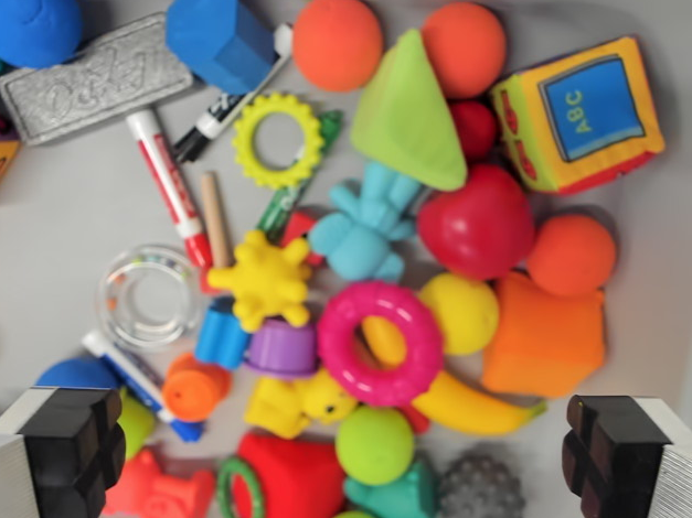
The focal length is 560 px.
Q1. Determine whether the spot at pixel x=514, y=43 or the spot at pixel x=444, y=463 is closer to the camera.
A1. The spot at pixel x=514, y=43.

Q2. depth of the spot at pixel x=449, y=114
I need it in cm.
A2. 34.2 cm.

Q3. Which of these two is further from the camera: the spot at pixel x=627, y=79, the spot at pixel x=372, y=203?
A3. The spot at pixel x=372, y=203.

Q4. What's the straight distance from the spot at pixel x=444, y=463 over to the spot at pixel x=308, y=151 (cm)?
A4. 27.3 cm.

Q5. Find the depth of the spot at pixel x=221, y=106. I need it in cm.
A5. 39.6 cm.

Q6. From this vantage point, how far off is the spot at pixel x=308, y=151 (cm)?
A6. 39.3 cm.

